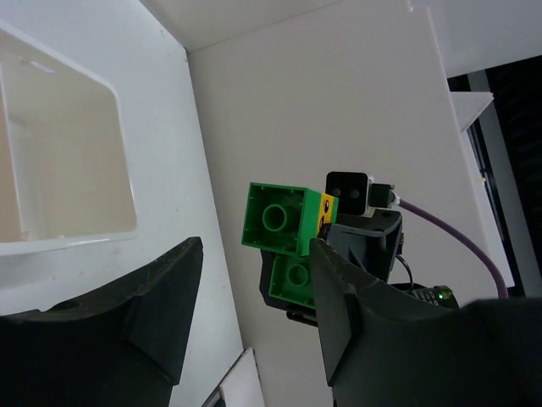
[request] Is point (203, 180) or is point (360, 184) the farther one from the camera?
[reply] Point (203, 180)
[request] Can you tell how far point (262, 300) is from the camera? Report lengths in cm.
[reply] 74.5 cm
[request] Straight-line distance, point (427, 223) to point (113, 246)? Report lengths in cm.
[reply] 58.5 cm
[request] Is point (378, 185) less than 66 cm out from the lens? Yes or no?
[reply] Yes
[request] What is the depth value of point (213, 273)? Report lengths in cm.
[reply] 65.0 cm
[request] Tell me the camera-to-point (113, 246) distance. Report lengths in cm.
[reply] 38.7 cm
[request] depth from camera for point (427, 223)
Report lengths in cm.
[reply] 68.0 cm
